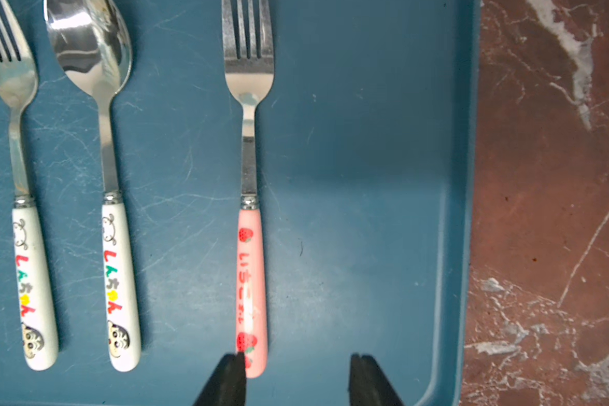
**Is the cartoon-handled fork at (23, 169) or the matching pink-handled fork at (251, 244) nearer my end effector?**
the matching pink-handled fork

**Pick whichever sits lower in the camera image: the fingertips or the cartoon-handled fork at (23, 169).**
the fingertips

